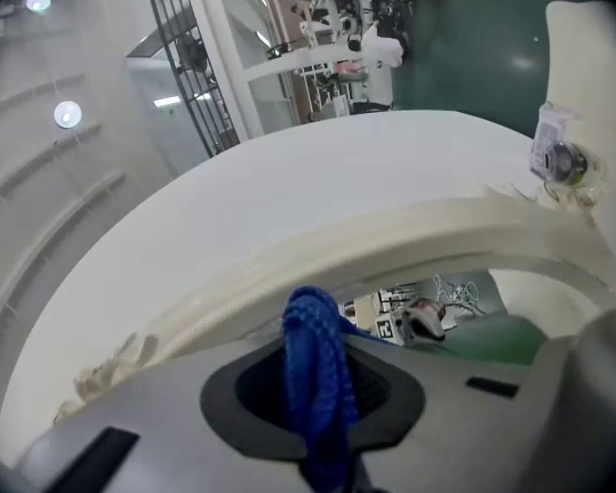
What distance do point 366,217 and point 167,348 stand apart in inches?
7.12

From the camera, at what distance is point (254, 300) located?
114 mm

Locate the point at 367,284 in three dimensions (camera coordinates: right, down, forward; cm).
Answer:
(5.0, 3.2, 14.1)

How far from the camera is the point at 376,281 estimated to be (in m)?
0.14

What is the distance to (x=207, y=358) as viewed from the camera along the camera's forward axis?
6.6cm

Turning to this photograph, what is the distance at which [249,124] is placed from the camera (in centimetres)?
274.4

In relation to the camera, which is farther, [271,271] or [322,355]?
[271,271]

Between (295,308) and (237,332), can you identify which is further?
(237,332)

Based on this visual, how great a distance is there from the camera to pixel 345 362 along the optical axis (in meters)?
0.08

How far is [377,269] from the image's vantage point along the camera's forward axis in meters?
0.13

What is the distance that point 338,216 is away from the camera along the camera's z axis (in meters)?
0.15

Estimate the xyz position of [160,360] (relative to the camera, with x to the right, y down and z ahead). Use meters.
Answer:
(-0.106, 0.082, 0.089)

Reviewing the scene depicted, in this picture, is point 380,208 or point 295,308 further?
point 380,208

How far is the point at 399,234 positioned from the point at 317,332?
8.8 cm

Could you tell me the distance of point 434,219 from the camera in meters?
0.12

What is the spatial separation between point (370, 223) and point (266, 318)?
110 mm

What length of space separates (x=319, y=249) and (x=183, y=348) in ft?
0.41
